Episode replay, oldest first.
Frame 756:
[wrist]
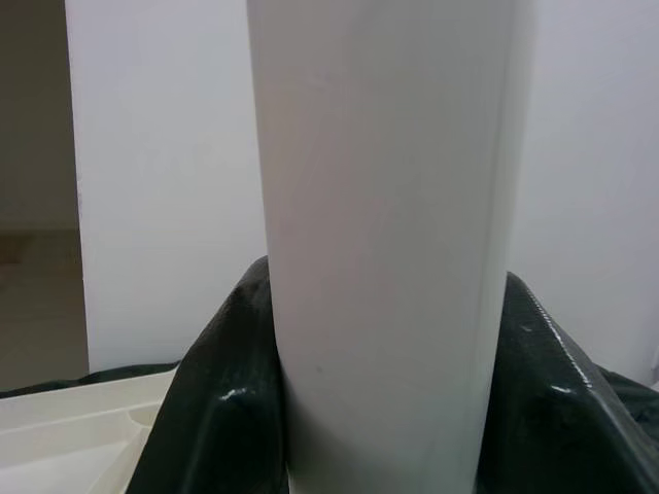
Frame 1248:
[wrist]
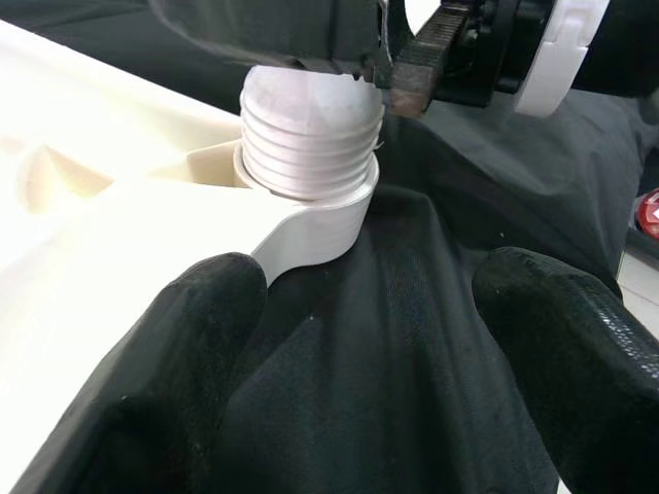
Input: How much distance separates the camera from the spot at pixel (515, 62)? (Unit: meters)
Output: 0.105
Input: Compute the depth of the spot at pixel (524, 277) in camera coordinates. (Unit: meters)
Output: 0.080
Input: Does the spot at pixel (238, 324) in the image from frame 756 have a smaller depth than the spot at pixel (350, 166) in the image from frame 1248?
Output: Yes.
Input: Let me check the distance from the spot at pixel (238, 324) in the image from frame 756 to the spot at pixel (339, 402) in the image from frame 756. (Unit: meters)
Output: 0.019
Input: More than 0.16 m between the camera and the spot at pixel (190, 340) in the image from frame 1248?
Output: No.
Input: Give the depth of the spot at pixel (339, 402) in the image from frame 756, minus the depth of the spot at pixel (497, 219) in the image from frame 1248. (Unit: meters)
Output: -0.166
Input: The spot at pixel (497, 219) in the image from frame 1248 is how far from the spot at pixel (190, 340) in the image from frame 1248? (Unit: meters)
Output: 0.196
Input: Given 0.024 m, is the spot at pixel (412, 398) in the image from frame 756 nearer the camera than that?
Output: No.
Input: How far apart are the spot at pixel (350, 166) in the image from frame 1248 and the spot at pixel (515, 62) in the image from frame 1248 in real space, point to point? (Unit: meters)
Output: 0.056
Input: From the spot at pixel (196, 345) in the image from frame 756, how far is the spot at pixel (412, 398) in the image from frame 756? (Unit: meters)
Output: 0.032
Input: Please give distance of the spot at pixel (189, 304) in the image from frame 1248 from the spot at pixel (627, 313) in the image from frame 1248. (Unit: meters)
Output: 0.070
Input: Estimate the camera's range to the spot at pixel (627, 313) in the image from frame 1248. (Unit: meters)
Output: 0.066
